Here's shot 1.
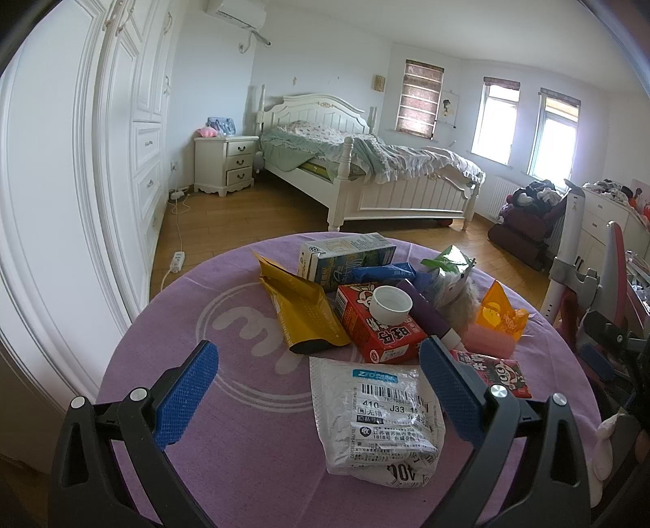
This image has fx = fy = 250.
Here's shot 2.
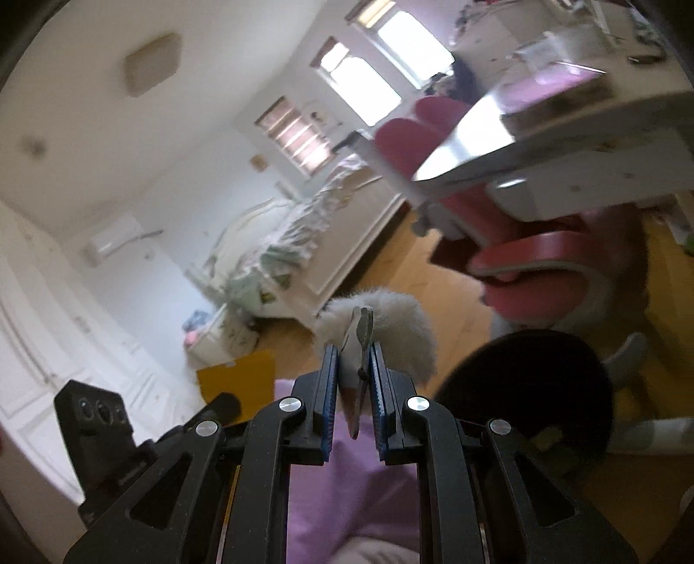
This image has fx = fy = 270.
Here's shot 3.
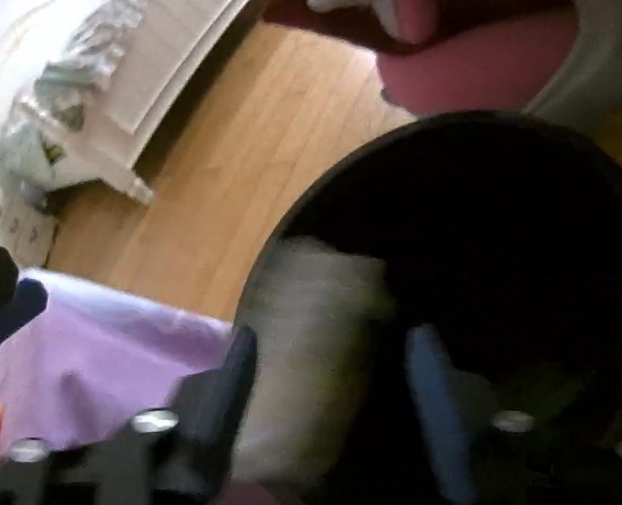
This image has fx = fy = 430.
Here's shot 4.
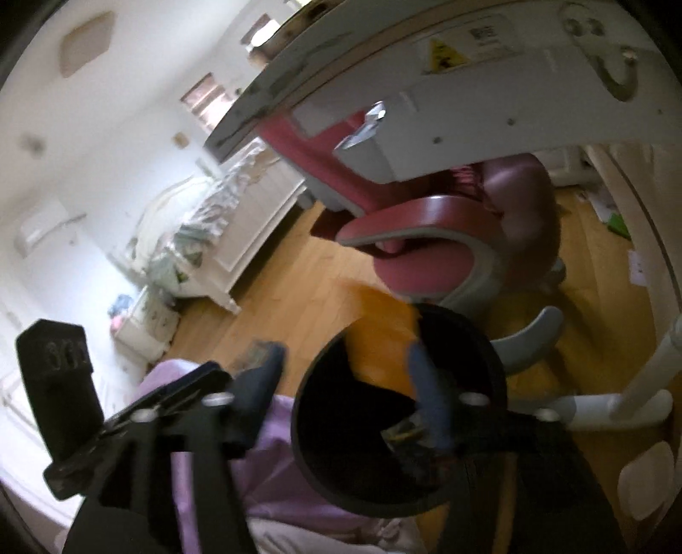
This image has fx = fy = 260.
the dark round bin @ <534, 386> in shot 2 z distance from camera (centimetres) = 38.1
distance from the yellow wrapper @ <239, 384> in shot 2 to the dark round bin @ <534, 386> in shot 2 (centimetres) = 48.0
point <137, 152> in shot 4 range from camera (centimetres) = 262.9
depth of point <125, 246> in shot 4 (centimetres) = 262.1
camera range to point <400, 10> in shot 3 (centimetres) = 34.3
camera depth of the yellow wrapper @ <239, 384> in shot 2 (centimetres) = 18.0
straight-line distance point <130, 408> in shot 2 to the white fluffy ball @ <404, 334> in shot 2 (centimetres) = 154.9
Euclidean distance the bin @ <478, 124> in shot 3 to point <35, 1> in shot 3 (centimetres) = 410.5
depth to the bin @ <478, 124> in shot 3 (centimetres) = 27.0
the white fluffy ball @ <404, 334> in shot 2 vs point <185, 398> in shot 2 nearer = white fluffy ball @ <404, 334> in shot 2
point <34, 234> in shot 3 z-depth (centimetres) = 250.2
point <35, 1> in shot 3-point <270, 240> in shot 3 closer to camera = point <270, 240> in shot 3
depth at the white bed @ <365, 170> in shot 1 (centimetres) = 149.7
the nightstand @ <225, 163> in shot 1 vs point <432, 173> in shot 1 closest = point <432, 173> in shot 1
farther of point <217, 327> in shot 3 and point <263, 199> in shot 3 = point <263, 199> in shot 3
